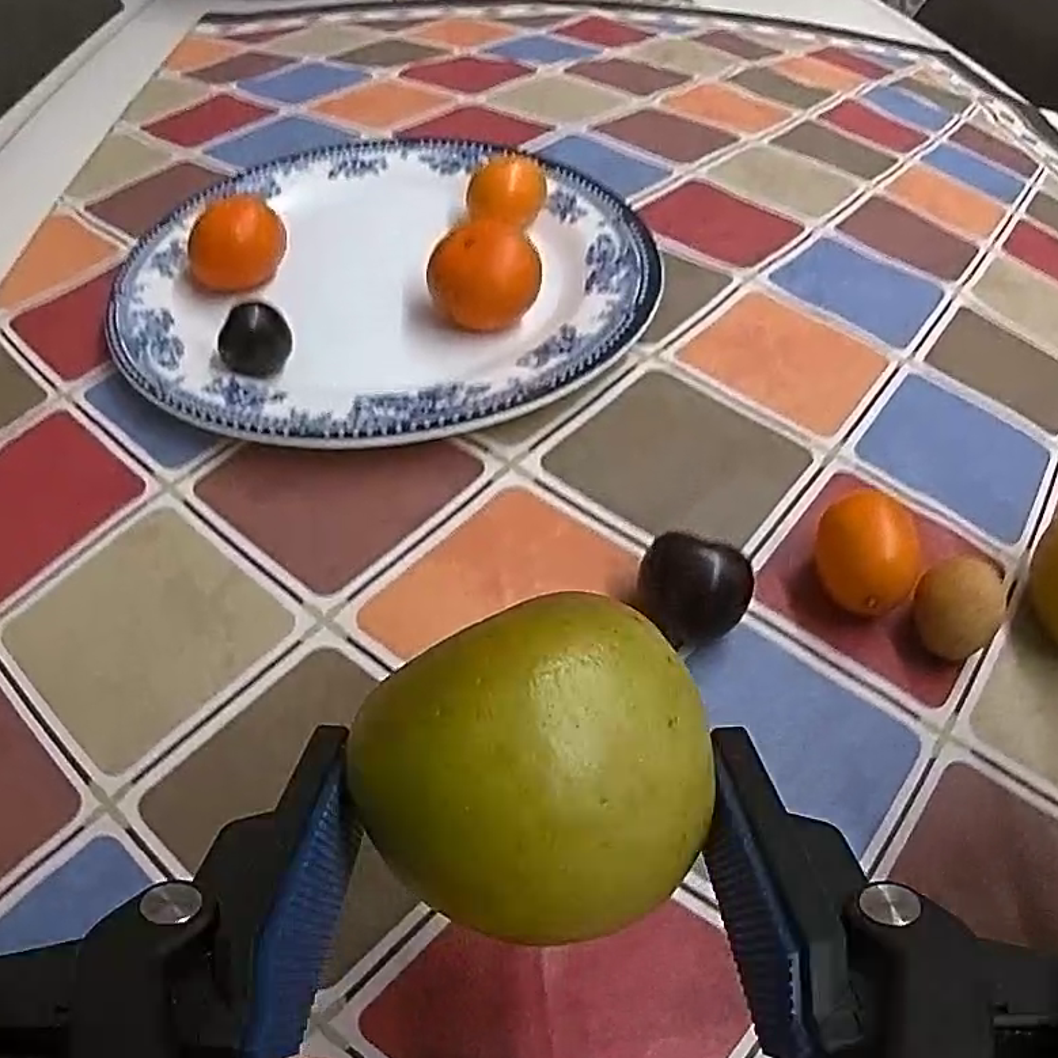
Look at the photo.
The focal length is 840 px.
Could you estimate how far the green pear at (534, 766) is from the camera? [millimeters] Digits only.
88
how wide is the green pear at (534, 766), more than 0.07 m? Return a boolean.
false
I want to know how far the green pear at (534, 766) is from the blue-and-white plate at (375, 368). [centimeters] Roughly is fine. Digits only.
21
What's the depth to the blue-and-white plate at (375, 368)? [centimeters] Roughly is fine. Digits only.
28
